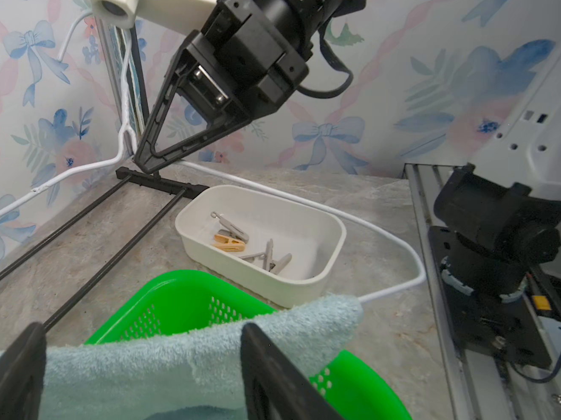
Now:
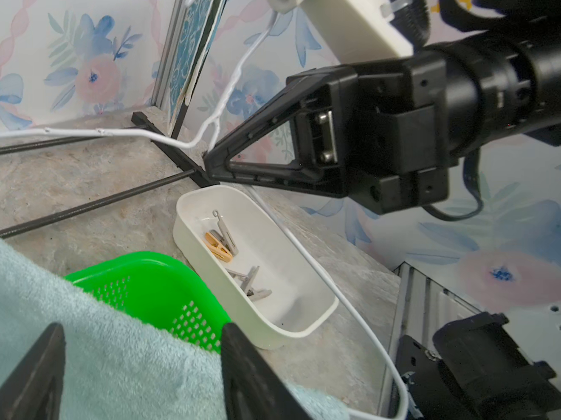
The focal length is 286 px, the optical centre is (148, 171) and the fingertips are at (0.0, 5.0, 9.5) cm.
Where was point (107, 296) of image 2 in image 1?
[141, 331]
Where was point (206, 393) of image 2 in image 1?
[219, 359]
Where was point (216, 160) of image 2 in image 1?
[144, 155]
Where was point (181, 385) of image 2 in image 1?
[192, 368]
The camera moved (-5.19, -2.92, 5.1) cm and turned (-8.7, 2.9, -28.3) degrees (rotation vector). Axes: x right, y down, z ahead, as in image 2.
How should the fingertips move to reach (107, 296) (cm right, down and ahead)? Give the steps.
In image 1: (141, 331)
Lens distortion: small, but non-square pixels can throw off triangulation
Depth by eye: about 31.0 cm
Right of the camera: about -4.5 cm
Down from the camera: about 12.7 cm
Offset = (right, down, depth) - fingertips = (-4.5, 12.7, 31.0) - (0.0, 5.0, 9.5) = (-4.5, 7.7, 21.5) cm
Between the fingers? no
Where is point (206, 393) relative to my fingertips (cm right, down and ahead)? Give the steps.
In image 1: (219, 359)
Lens distortion: small
Without the rotation = (219, 359) rotated by (8.7, -2.9, 28.3) degrees = (120, 309)
Shift in x = 120 - 206 = -86 px
Pixels from centre = 120 - 148 = -28 px
Depth = (focal length * move right - pixels from centre * move ahead) / shift = (286 * (-5.19) - (-28) * 5.1) / (-86) = (-1484.34 - (-142.8)) / (-86) = -1341.54 / (-86) = 15.6 cm
Right of the camera: about 3.2 cm
Down from the camera: about 11.4 cm
Offset = (right, down, depth) - fingertips = (3.2, 11.4, 15.6) - (0.0, 5.0, 9.5) = (3.2, 6.4, 6.1) cm
Between the fingers? no
